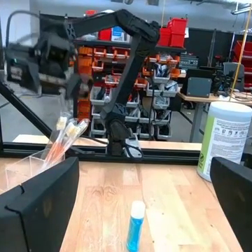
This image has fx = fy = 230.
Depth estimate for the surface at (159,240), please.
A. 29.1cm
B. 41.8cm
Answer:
B
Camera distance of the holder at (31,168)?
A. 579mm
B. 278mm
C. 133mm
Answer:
A
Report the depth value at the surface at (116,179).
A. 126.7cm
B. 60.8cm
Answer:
B
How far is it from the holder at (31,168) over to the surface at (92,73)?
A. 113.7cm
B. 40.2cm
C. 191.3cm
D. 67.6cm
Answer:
C
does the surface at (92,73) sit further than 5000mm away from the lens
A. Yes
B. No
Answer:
B
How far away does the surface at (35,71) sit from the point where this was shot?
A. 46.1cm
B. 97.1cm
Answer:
A
